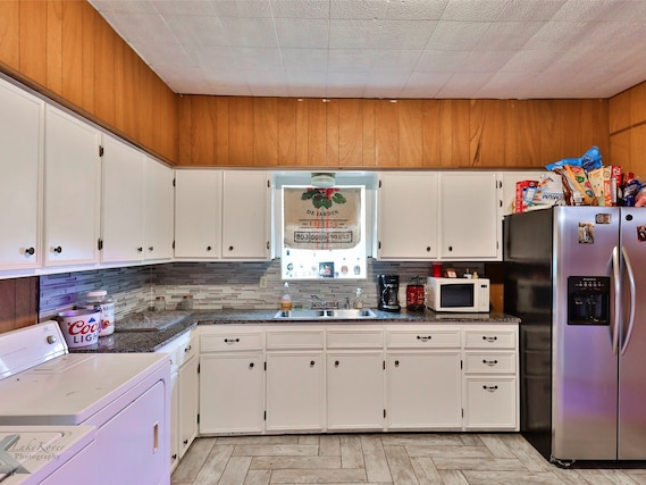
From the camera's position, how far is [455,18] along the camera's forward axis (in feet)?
6.76

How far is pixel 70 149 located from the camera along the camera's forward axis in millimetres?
1737

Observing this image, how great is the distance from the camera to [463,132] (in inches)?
126

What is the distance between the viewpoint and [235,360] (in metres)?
2.74

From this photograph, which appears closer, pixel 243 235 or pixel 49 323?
pixel 49 323

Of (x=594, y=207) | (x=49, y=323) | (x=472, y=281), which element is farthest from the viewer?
(x=472, y=281)

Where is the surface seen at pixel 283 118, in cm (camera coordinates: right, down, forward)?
(-33, -105, 320)

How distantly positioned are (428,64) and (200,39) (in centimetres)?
150

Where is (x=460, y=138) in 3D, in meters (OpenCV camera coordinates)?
(1.19, -0.90, 3.19)

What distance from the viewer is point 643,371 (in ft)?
7.56

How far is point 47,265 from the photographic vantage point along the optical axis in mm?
1589

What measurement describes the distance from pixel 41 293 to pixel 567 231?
3.01 metres

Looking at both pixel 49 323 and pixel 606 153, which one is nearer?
pixel 49 323

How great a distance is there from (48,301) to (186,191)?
127cm

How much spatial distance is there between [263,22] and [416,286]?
2.20 m

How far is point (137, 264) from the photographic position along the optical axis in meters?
2.40

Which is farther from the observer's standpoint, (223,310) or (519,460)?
(223,310)

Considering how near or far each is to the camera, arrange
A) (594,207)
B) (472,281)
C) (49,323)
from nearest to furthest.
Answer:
1. (49,323)
2. (594,207)
3. (472,281)

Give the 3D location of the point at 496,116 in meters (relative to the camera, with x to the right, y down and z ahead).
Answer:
(1.50, -1.09, 3.18)

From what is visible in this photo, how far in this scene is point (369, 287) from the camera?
3273 mm

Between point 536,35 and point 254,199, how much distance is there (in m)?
2.18

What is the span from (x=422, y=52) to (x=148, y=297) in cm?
280

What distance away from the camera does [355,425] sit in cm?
274
